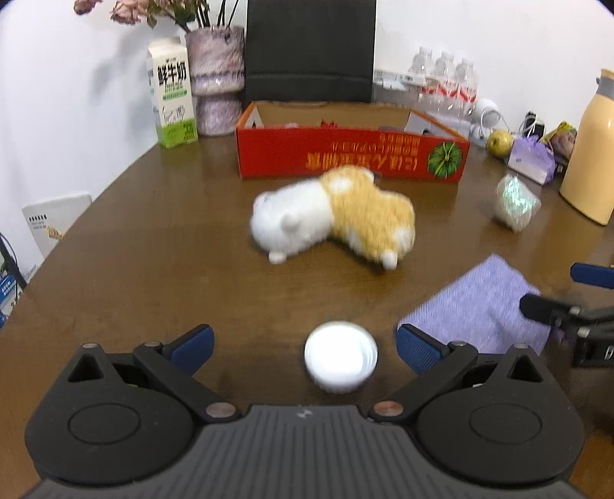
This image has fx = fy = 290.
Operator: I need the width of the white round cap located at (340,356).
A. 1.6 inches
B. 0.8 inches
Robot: A
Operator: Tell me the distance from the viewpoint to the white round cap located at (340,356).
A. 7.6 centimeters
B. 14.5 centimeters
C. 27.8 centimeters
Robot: B
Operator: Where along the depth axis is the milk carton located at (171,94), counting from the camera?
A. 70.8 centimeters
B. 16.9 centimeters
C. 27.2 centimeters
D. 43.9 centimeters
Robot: D
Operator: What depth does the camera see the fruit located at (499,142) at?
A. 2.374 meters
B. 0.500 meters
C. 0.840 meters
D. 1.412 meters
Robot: B
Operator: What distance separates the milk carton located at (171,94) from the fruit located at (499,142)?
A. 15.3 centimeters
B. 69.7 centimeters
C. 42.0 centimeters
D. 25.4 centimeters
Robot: B
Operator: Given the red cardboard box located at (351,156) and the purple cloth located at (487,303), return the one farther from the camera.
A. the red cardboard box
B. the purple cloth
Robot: A
